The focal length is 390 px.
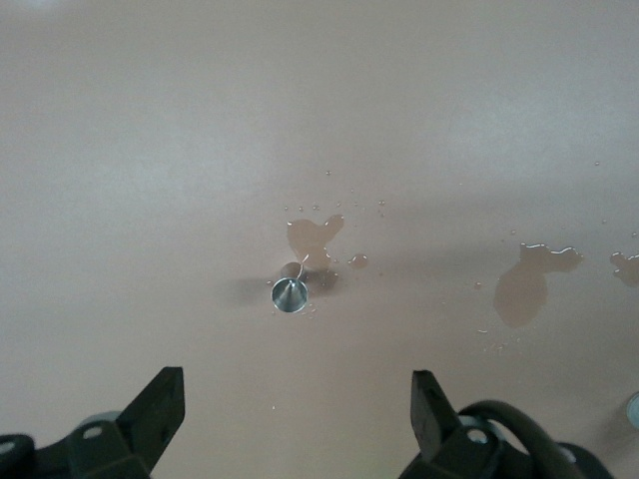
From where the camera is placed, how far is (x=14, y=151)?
0.582m

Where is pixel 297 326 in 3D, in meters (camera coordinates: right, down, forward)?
(-0.042, 0.136, 0.632)

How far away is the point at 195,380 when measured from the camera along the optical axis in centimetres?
64.3

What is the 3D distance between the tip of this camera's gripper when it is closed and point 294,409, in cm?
53.8

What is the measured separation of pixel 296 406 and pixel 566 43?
71.1 cm

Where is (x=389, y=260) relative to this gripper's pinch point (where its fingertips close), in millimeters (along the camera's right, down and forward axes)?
(118, -35, 455)

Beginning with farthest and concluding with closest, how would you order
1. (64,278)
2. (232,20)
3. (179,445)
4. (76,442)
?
(179,445) > (64,278) > (232,20) > (76,442)

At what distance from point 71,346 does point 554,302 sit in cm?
80.0

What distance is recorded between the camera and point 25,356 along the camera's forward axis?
63.2 centimetres

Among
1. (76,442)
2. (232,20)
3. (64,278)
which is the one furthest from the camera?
(64,278)

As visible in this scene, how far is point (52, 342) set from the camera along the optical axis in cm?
62.9

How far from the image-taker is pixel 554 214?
2.013 ft

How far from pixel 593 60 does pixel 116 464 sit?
29.34 inches

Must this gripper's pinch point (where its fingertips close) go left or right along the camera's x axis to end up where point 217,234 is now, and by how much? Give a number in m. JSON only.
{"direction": "left", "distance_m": 0.155}

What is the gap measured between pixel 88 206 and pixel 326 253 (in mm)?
379

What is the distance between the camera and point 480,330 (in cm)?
64.0

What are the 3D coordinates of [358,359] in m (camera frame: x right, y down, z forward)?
(0.060, 0.193, 0.643)

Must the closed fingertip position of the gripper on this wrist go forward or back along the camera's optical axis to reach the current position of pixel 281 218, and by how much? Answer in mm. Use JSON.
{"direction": "forward", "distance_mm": 441}

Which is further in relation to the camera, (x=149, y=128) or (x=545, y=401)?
(x=545, y=401)

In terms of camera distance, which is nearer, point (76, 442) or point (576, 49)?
point (76, 442)

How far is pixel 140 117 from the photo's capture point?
1.897 feet

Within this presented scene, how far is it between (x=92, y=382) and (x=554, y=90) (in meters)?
0.874

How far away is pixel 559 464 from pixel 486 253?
0.570 meters

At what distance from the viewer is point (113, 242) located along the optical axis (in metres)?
0.606

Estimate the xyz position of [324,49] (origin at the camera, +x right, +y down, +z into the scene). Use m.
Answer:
(0.004, -0.287, 0.568)

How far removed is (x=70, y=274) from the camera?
0.613m
